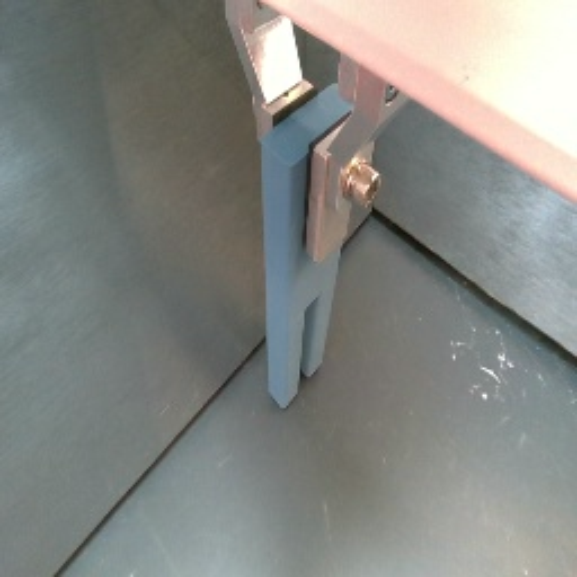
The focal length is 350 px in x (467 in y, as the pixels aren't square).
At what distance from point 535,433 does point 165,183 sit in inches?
10.50

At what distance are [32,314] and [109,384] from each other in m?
0.05

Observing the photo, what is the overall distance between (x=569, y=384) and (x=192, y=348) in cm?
26.0

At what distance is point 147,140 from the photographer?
212mm

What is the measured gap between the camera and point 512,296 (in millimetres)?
261

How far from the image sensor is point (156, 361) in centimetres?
21.6

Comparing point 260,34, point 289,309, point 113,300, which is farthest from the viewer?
point 113,300

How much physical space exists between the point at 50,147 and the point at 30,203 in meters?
0.03

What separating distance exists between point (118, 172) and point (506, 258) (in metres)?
0.27

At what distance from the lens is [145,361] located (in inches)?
8.36

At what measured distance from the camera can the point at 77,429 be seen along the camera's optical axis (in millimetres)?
194

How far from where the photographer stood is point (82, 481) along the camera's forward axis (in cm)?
19.5

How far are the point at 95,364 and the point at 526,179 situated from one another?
12.08 inches

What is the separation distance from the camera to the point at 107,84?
20.0cm

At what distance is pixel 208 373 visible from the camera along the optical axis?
0.23 meters

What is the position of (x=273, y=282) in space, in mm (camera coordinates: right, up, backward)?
(-4, 3, -169)

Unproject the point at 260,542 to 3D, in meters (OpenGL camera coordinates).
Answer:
(-0.012, -0.109, -0.203)

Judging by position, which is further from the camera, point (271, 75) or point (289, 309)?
point (289, 309)

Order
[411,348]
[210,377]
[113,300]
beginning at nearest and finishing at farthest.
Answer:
[113,300] → [210,377] → [411,348]

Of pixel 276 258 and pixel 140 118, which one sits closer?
pixel 276 258

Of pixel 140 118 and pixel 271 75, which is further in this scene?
pixel 140 118

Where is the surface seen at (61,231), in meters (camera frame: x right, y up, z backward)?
(-0.119, 0.024, -0.189)

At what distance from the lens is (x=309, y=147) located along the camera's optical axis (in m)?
0.13
